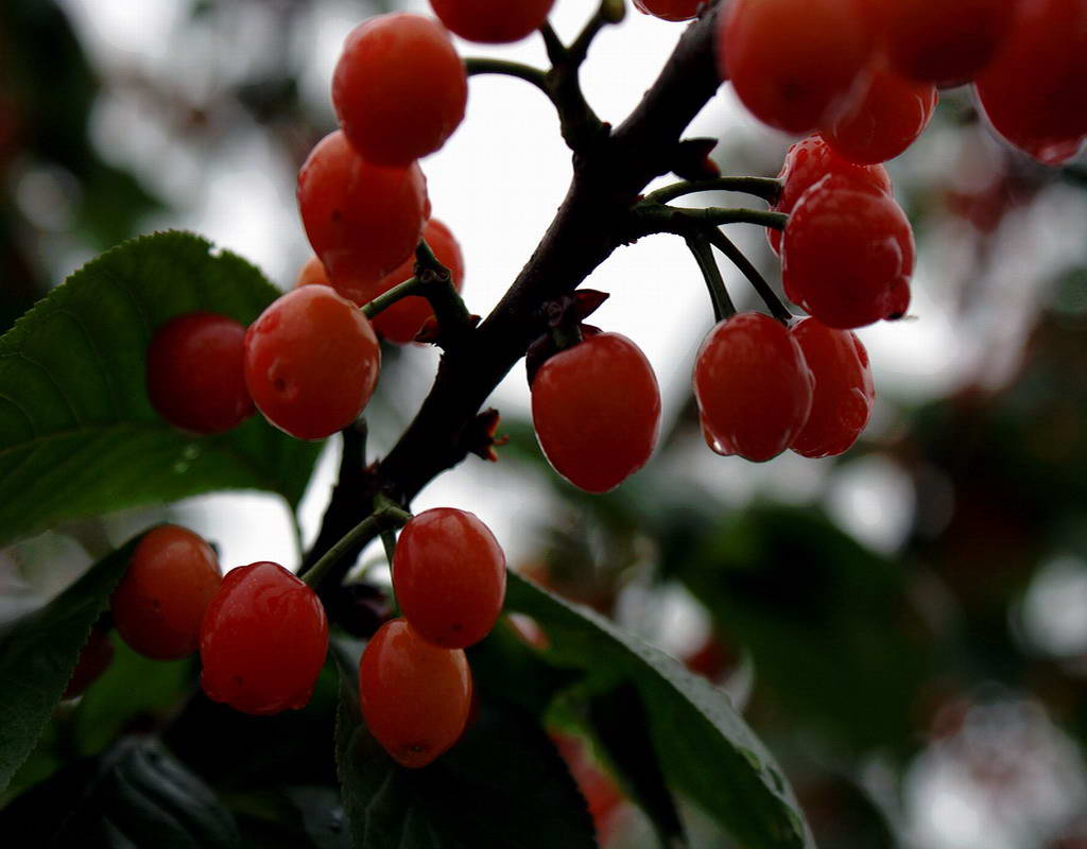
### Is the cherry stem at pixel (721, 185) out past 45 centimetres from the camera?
no

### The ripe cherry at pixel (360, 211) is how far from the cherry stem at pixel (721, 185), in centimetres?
4

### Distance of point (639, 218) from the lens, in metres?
0.21

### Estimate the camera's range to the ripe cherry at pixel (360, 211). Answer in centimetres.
20

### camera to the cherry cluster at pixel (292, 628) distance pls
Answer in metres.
0.21

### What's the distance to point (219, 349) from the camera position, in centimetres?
24

